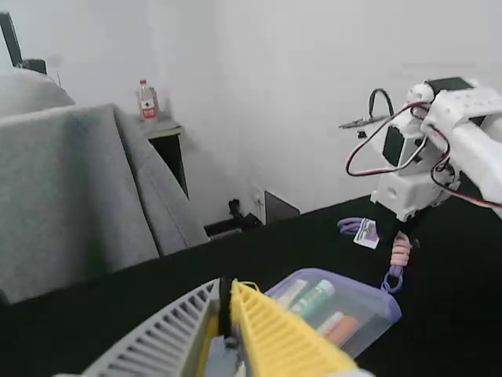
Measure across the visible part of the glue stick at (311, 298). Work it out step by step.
True size: about 2.1 cm
Edges: (306, 293), (319, 306)
Size in the image = sqrt((319 - 306)^2 + (306 - 293)^2) = 18 px
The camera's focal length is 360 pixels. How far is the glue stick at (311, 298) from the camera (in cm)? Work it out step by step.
Depth = focal length * true size / size in the image = 360 * 2.1 / 18 = 42.0 cm
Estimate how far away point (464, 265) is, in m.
0.438
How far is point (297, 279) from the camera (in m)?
0.437
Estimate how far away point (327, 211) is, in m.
0.559
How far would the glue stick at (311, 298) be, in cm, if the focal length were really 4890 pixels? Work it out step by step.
Depth = focal length * true size / size in the image = 4890 * 2.1 / 18 = 570.5 cm
